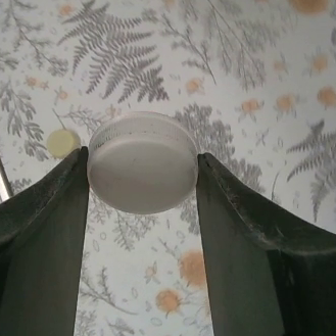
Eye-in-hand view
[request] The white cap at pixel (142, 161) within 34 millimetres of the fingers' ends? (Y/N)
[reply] Y
